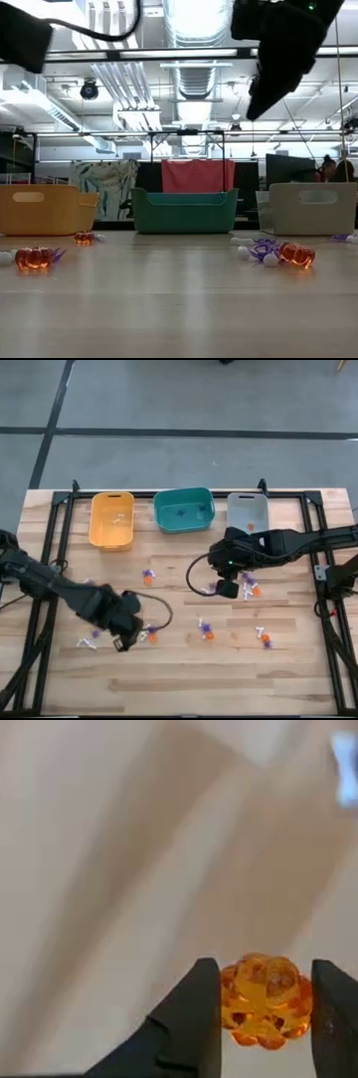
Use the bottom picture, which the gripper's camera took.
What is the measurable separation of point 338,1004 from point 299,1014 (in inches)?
1.11

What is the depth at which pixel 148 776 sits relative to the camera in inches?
6.95

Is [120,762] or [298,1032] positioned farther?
[120,762]

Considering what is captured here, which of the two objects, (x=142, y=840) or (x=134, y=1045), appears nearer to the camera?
(x=134, y=1045)

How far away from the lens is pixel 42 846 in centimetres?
18.6

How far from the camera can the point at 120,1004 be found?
0.646 ft

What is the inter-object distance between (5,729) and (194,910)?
98 millimetres

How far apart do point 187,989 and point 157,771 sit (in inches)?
4.30

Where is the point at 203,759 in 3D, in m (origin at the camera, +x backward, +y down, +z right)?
(-0.173, -0.052, 0.009)

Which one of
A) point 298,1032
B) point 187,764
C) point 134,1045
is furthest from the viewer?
point 187,764

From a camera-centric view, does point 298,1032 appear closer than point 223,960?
Yes

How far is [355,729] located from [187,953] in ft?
0.35

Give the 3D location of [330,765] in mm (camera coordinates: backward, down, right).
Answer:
(-169, -50, 56)

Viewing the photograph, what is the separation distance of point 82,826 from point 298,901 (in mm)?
88

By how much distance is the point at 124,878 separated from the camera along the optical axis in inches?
7.31

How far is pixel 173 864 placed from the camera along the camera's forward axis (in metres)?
0.18

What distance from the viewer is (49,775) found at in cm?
18.0

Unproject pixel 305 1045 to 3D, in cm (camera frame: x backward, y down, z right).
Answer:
(-19.2, 6.2, 5.4)

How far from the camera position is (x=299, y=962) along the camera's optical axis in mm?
185

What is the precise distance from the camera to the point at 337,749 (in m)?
0.17

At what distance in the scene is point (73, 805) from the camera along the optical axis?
18.2 cm

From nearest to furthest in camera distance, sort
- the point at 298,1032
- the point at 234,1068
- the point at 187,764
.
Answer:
the point at 298,1032 < the point at 187,764 < the point at 234,1068

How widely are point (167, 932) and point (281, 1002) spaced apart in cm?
8.8
